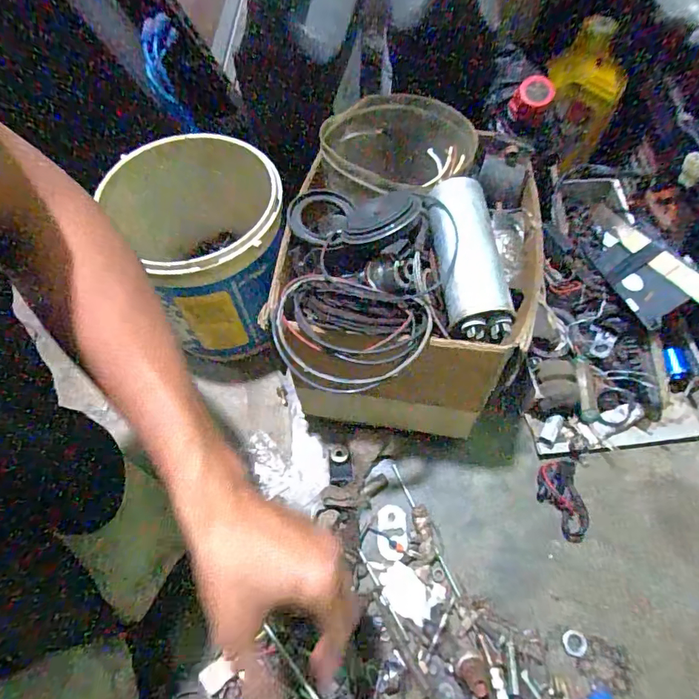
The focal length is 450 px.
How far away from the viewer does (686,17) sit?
0.436 m

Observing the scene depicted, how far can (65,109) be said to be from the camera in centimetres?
43.5

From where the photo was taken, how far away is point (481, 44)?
517 millimetres

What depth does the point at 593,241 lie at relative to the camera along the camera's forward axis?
0.544 m

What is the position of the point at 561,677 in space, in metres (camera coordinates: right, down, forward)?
(0.196, 0.303, 0.417)

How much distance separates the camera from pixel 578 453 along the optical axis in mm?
497

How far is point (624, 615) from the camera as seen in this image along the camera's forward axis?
44.2 cm

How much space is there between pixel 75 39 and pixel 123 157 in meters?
0.103

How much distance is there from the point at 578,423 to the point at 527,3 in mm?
456

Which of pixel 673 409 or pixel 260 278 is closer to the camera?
pixel 260 278

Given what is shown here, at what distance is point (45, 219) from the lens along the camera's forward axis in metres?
0.271

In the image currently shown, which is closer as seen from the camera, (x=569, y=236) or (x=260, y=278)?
(x=260, y=278)

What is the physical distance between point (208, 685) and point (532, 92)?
0.649 metres

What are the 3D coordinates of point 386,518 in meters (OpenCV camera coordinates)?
(0.040, 0.181, 0.483)

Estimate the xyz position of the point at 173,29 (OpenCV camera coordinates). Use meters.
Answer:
(-0.174, -0.317, 0.447)

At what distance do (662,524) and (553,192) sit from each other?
0.392 meters

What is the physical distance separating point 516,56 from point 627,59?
11.8 centimetres

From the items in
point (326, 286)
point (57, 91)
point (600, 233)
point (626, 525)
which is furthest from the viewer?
point (600, 233)

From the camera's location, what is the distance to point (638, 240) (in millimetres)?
502

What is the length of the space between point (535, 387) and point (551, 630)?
0.236 m

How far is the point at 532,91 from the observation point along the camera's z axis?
45.4cm

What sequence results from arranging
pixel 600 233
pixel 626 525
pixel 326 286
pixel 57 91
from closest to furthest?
1. pixel 326 286
2. pixel 57 91
3. pixel 626 525
4. pixel 600 233

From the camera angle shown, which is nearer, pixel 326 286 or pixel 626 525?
pixel 326 286
